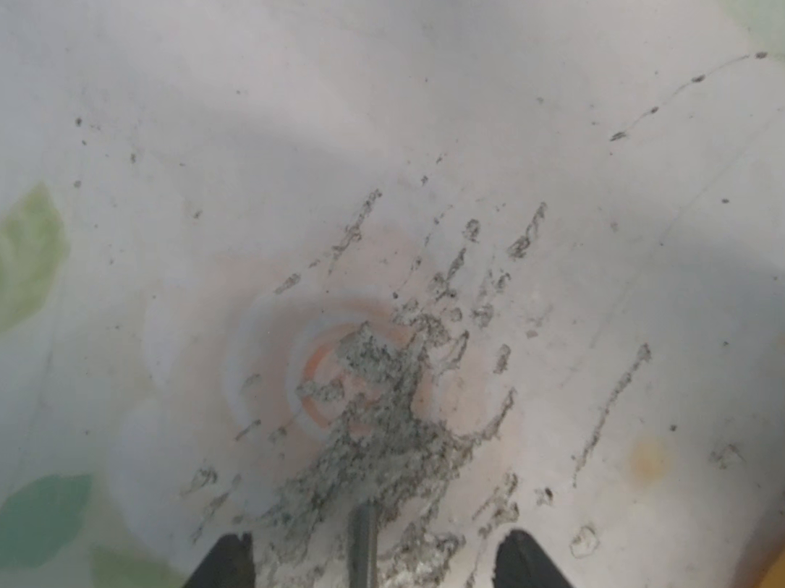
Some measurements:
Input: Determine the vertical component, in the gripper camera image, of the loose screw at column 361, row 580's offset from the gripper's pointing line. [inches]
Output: Down by 1.1 inches.
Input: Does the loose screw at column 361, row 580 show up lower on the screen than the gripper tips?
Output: Yes.
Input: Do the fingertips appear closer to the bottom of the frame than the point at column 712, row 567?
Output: No.
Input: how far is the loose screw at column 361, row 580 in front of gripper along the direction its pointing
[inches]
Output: Approx. 0.4 inches.
